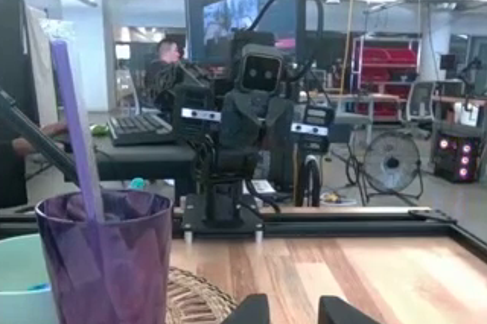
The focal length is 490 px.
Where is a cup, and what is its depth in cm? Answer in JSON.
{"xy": [105, 257], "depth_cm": 30.9}
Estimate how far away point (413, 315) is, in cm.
53.6
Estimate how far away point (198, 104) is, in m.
0.58
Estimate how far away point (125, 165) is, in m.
1.12
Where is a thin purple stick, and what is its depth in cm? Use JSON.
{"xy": [79, 130], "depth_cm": 26.2}
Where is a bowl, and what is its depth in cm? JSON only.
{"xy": [11, 312], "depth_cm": 39.4}
